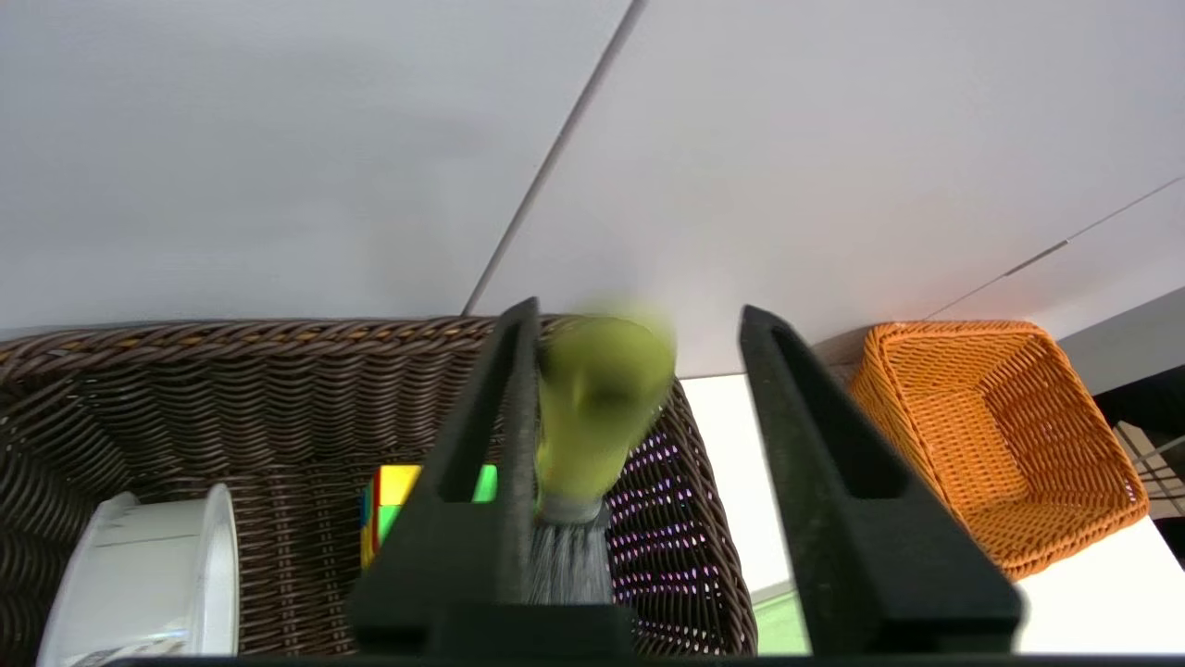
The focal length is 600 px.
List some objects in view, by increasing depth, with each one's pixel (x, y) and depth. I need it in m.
dark brown wicker basket: [294, 418]; 0.282 m
light green object: [779, 622]; 0.404 m
orange wicker basket: [994, 417]; 0.610 m

